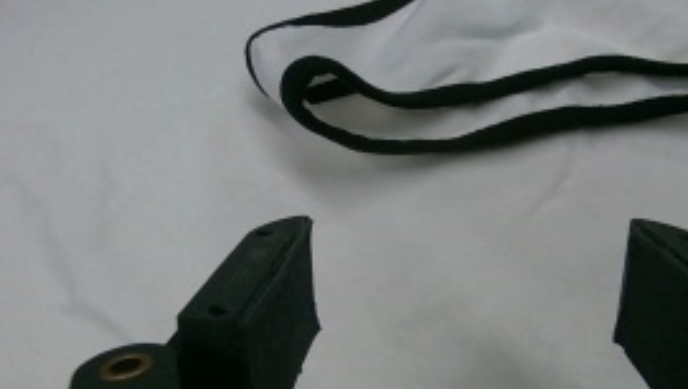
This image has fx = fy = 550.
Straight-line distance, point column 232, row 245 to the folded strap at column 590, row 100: one hundred twenty-three millimetres.
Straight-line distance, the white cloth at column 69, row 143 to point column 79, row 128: seven millimetres.
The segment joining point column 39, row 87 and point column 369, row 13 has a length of one hundred twenty-five millimetres.
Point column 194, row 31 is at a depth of two hundred twenty-seven millimetres.
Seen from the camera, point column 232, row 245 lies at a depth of one hundred sixty-six millimetres.
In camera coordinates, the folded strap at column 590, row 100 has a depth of one hundred seventy-five millimetres.
